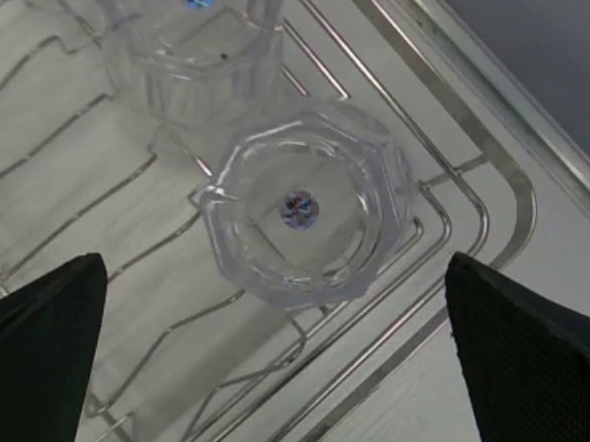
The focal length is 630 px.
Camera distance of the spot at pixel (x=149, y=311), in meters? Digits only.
0.314
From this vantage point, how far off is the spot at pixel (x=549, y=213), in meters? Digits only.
0.346
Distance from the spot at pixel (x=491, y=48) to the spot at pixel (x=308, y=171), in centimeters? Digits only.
22.1
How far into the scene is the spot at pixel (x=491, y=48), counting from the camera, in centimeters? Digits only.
38.3
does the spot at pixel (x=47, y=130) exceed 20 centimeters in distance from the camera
yes
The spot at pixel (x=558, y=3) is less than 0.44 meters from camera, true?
yes
